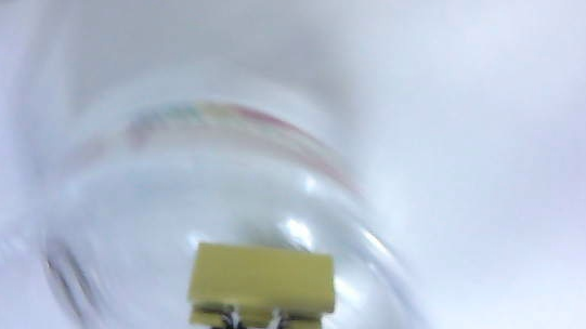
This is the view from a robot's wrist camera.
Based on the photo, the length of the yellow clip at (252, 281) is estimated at 28 millimeters.
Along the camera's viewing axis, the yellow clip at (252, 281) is 96 millimeters out.
